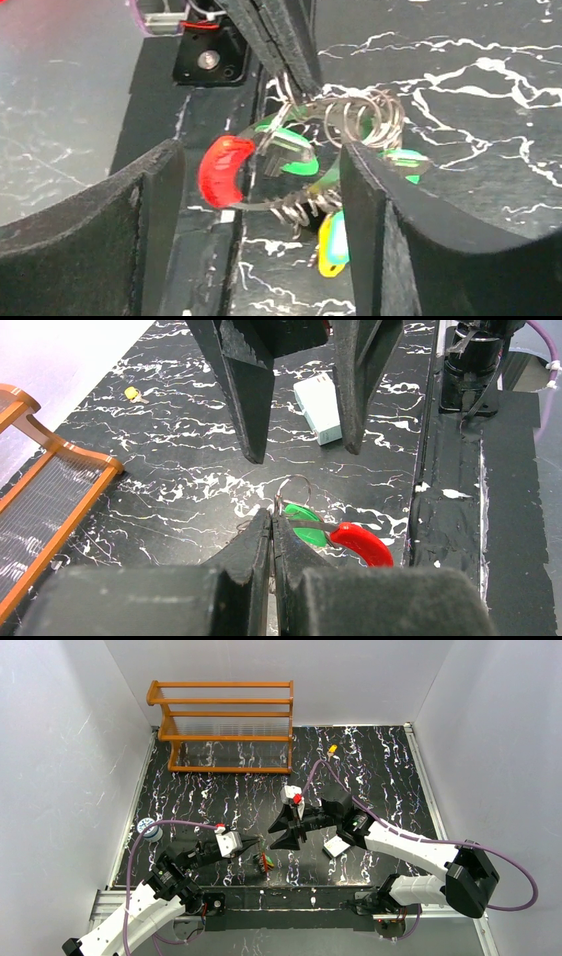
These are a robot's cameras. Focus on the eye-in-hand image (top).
> How far ahead of the fingertips, along the approach axis, is the yellow key seen at (330, 242)?
[A] 86 mm
[B] 41 mm
[C] 381 mm
[D] 181 mm
[B] 41 mm
> Tell me if the yellow key seen at (330, 242) is further right than the fingers.
[A] No
[B] Yes
[B] Yes
